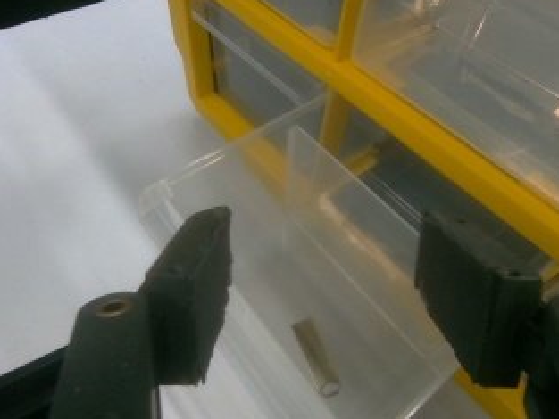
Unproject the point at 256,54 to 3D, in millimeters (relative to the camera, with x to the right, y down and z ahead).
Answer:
(-13, -85, 213)

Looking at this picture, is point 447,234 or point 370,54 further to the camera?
point 370,54

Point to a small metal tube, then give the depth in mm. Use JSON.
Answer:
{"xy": [315, 357], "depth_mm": 216}

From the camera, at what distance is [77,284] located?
23.3cm

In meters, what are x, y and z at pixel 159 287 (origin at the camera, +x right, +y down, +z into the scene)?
(-0.021, 0.014, 0.070)

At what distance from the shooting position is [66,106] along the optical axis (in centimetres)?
31.7

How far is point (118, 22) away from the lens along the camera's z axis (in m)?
0.386

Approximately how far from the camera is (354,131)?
7.78 inches

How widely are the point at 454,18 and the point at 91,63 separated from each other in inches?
12.64

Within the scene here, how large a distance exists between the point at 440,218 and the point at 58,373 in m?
0.085

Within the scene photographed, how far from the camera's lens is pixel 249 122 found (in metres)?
0.283

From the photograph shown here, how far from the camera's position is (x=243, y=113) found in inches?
11.09

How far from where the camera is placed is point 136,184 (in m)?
0.277

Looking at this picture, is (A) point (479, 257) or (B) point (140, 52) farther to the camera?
(B) point (140, 52)

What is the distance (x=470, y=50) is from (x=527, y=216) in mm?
61

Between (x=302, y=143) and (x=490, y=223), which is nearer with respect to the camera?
(x=490, y=223)

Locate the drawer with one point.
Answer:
(206, 186)

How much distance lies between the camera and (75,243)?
0.817 feet

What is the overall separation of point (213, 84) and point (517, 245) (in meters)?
0.232
